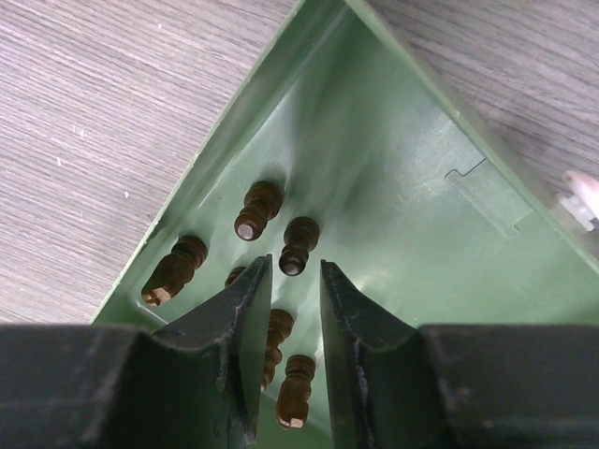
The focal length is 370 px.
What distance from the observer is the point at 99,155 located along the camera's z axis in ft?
0.543

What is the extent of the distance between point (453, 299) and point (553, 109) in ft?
0.292

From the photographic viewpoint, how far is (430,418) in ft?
0.120

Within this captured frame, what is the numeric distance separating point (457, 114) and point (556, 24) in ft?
0.258

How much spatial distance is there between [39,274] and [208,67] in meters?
0.171

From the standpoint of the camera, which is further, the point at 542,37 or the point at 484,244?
the point at 484,244

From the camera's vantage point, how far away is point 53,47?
0.143 metres

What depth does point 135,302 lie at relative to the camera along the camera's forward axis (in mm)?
209

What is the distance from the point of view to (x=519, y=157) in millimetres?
132

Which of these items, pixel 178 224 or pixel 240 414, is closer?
pixel 240 414

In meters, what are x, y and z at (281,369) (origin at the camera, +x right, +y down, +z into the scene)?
(-0.012, 0.086, 0.216)

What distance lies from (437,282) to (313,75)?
10.5 centimetres

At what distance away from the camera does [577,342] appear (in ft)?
0.111

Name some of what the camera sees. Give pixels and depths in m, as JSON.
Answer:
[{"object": "square green plastic tray", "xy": [398, 179], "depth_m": 0.144}]

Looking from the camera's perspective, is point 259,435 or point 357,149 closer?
point 357,149

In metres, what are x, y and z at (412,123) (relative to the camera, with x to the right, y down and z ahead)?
(0.040, -0.037, 0.132)

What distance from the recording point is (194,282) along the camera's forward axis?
19.4 centimetres

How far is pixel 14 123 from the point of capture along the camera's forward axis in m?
0.165
